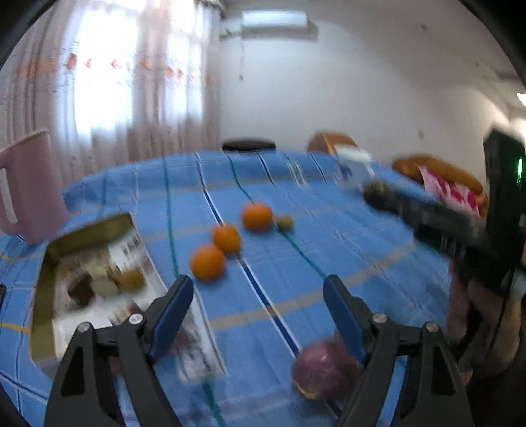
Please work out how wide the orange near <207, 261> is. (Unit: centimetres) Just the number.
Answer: 3.9
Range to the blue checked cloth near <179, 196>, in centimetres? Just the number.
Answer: 38.6
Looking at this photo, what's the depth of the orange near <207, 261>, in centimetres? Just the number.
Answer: 19.9
